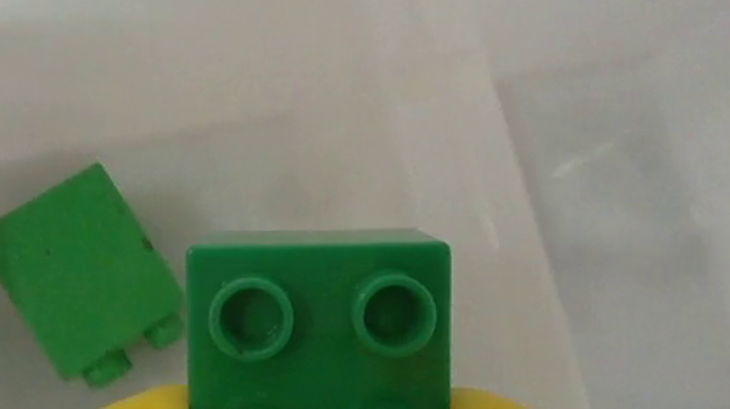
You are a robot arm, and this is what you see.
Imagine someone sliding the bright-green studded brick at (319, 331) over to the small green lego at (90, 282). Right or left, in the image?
left
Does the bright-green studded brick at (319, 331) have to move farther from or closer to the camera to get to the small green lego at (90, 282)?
farther
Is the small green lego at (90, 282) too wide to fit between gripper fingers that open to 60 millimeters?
No.
